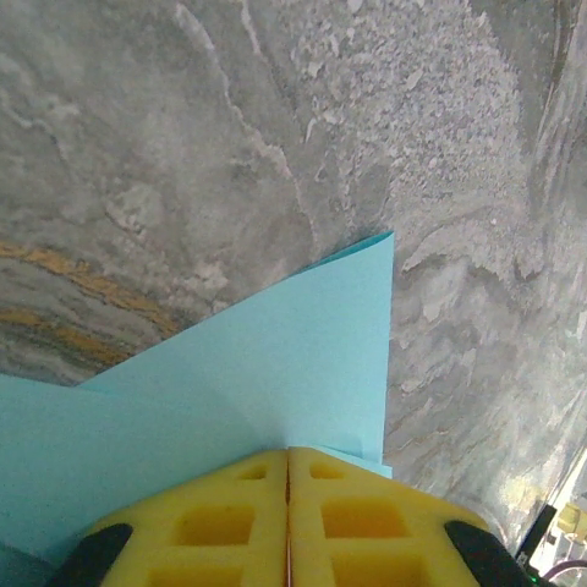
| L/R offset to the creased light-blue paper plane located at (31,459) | Left by 1.2 in. |
